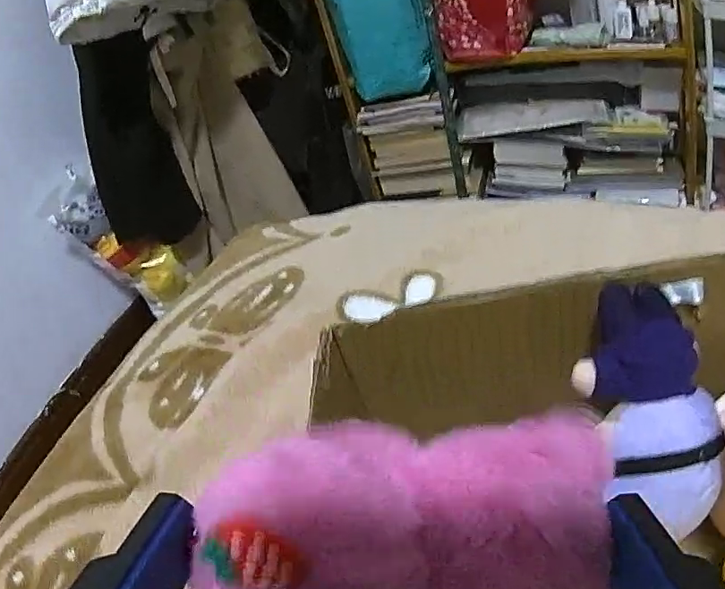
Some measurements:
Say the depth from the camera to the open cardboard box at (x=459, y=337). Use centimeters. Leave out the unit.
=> 22.9
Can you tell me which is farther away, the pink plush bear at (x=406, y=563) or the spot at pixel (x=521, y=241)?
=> spot at pixel (x=521, y=241)
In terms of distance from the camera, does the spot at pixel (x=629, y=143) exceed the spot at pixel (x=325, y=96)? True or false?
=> false
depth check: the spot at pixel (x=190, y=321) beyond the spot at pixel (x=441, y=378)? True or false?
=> true
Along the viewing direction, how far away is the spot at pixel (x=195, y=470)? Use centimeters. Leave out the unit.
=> 32.9
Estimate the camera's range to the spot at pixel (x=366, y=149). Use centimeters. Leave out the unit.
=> 111.6
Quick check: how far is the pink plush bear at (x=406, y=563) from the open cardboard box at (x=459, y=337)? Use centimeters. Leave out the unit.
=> 14.4
